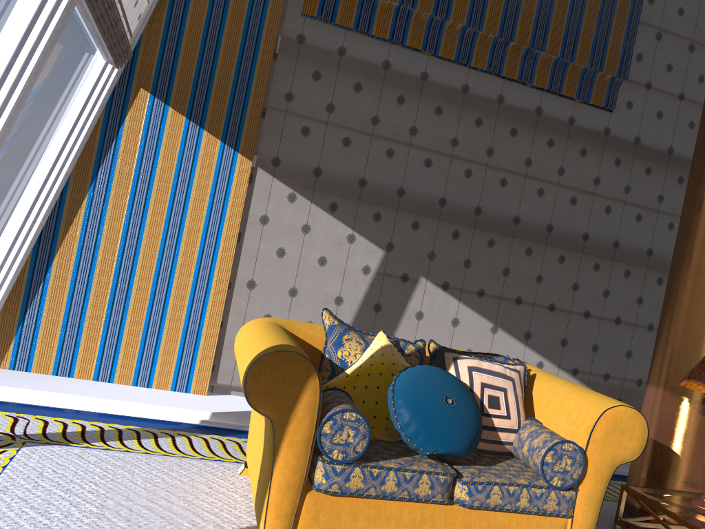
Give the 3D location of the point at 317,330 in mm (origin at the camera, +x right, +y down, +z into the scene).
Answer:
(-253, 317, 3231)

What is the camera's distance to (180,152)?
4.19 metres

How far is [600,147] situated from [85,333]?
422cm

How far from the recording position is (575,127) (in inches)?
198

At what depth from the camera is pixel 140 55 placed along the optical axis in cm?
408

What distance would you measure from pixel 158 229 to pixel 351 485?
250cm

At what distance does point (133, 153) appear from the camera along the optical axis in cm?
411

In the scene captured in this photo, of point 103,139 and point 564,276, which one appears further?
point 564,276

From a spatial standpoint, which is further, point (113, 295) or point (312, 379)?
point (113, 295)

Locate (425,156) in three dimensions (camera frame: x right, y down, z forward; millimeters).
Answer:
(463, -879, 4701)

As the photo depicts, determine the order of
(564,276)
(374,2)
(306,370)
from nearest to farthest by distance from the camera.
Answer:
(306,370), (374,2), (564,276)

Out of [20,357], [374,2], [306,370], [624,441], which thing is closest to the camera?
[306,370]

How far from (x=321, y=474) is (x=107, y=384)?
7.60ft

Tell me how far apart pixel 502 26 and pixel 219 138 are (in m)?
2.30

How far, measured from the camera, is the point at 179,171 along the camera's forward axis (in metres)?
4.19

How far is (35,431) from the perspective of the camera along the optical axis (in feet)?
10.6

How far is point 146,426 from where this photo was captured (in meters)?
3.70

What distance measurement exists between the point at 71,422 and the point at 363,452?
77.6 inches

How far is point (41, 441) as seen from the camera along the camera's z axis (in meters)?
3.10

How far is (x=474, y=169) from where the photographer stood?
4812 mm

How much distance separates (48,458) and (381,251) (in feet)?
8.54

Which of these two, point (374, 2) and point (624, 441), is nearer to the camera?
point (624, 441)

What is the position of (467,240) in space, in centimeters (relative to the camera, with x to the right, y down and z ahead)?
(80, -24, 483)
